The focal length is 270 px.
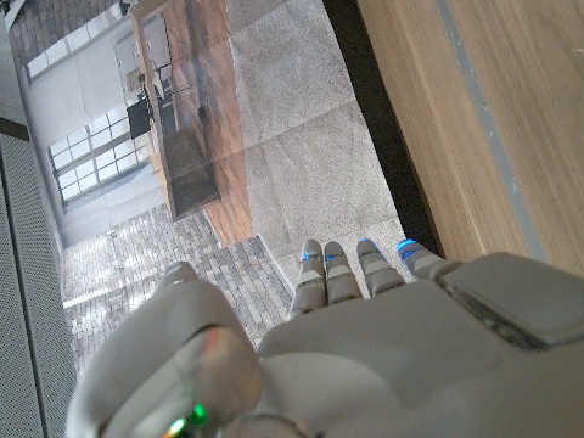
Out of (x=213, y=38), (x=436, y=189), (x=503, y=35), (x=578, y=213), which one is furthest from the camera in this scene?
(x=213, y=38)

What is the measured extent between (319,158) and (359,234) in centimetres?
15.0

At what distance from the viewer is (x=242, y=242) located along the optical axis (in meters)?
0.536

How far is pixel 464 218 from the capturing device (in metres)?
0.376

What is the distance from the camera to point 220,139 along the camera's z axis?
0.567 m

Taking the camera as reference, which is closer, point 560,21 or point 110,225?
point 560,21

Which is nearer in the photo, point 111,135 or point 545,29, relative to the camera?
point 545,29

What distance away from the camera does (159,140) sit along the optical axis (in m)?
0.596

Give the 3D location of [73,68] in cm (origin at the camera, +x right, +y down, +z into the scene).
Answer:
(-56.1, -35.3, 66.5)

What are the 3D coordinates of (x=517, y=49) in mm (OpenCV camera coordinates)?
(163, -113, 216)

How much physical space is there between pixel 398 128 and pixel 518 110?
30.4cm

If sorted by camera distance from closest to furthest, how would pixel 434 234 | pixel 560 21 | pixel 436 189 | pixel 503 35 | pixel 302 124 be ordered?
1. pixel 560 21
2. pixel 503 35
3. pixel 436 189
4. pixel 434 234
5. pixel 302 124

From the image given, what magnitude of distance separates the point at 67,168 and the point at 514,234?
87.1 cm

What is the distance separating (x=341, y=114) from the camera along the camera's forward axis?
522mm

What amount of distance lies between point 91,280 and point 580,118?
0.799 meters

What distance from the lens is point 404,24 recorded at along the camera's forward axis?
387 mm

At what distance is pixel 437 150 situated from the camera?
39.9cm

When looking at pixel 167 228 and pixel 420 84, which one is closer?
pixel 420 84

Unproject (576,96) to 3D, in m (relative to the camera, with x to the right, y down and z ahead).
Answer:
(0.172, -0.068, 0.183)

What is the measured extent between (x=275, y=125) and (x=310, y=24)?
19.1cm

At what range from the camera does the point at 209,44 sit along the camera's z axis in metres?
0.591

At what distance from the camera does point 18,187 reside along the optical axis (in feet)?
3.751

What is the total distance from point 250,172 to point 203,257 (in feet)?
0.621
